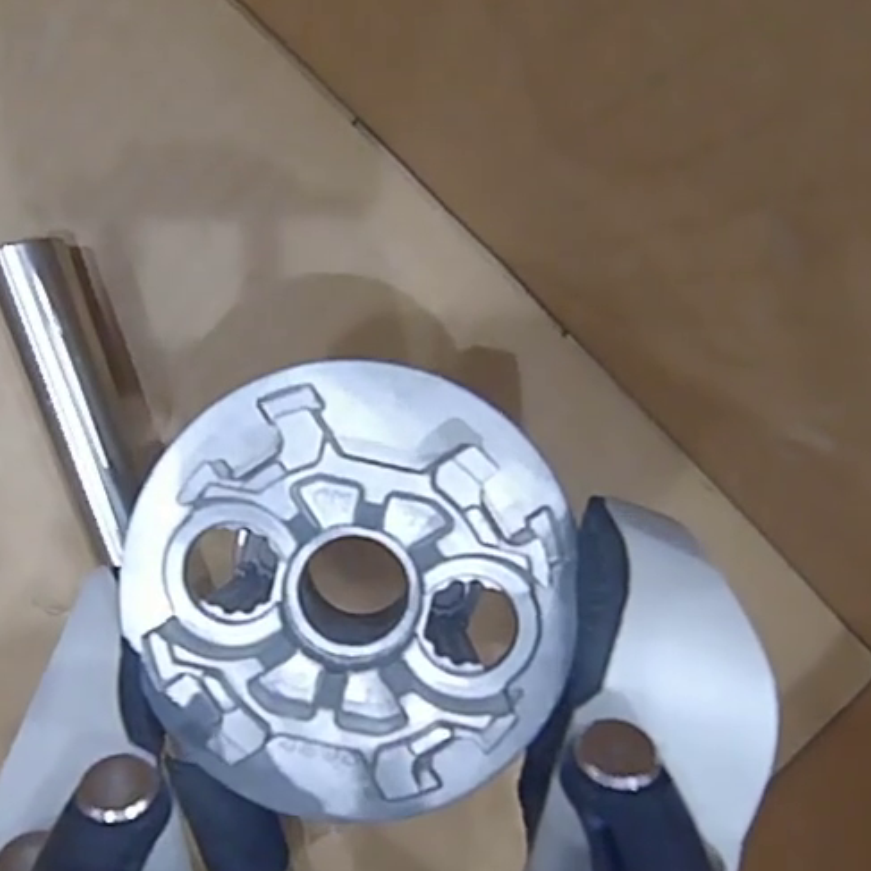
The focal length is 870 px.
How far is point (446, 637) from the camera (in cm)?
10.9
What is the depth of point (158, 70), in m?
0.150
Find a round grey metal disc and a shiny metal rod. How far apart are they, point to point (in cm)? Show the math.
Round grey metal disc: pixel (344, 517), depth ≈ 10.5 cm
Shiny metal rod: pixel (58, 372), depth ≈ 14.8 cm
Offset in the image plane ≈ 5.7 cm
Depth offset = 14.8 - 10.5 = 4.3 cm
Total distance = √(offset in the image plane² + depth offset²) = √(5.7² + 4.3²) = 7.1 cm
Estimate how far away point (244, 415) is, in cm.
10.6
